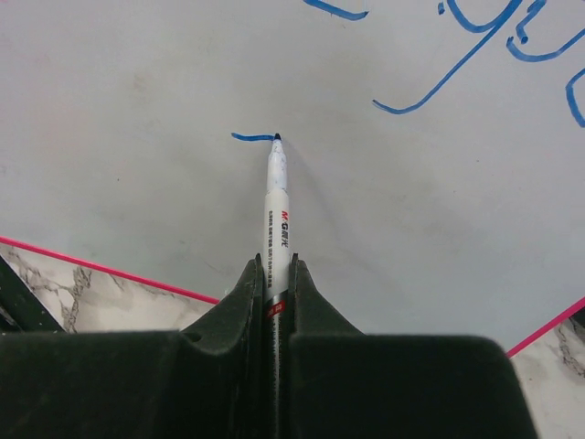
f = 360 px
Q1. Under 4.2 in from the camera, pixel x=220, y=151?
(a) No
(b) Yes
A1. a

Q2. the depth at pixel x=200, y=184?
(a) 4.7 in
(b) 7.6 in
A2. b

Q3. Checking: how far is pixel x=429, y=331 from my camera right now?
(a) 9.0 in
(b) 5.7 in
A3. a

Q4. How far is pixel x=335, y=289 from me, looking through this camera?
(a) 8.6 in
(b) 2.5 in
(c) 16.0 in
(d) 4.6 in
A4. a

Q5. How far does pixel x=197, y=275 lie from the point of view of this shot?
(a) 8.9 in
(b) 12.9 in
(c) 6.2 in
(d) 4.3 in
A5. a

Q6. If I'm looking through this camera, how far away is pixel x=431, y=75?
(a) 9.7 in
(b) 5.6 in
A6. b

